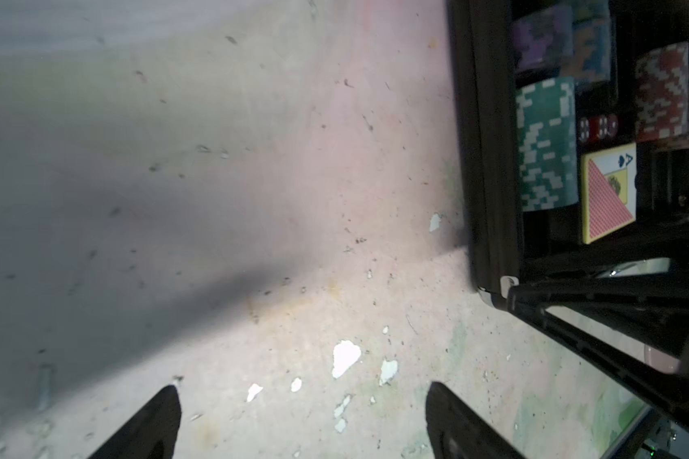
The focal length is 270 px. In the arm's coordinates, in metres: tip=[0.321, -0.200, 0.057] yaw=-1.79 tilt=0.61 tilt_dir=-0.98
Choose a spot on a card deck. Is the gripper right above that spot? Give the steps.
Card deck: pixel (607, 195)
Where the gripper would land: (268, 328)
Error right in the image ≈ 0.260 m
Error up in the image ≈ 0.063 m
Image right, in the arm's axes = (cos(yaw), sin(yaw)) = (cos(-1.79), sin(-1.79)) = (-0.217, -0.976)
Image up, in the arm's axes = (-sin(yaw), cos(yaw)) = (0.976, -0.217)
Move = error right × image right + error up × image up = 0.260 × (-0.217, -0.976) + 0.063 × (0.976, -0.217) = (0.005, -0.267) m
Goal = tip + move = (0.321, -0.200) + (0.005, -0.267) = (0.326, -0.467) m
Length of the move = √(0.005² + (-0.267)²) = 0.267 m
Lined up (within 0.02 m)? 0.267 ≥ 0.02, so no
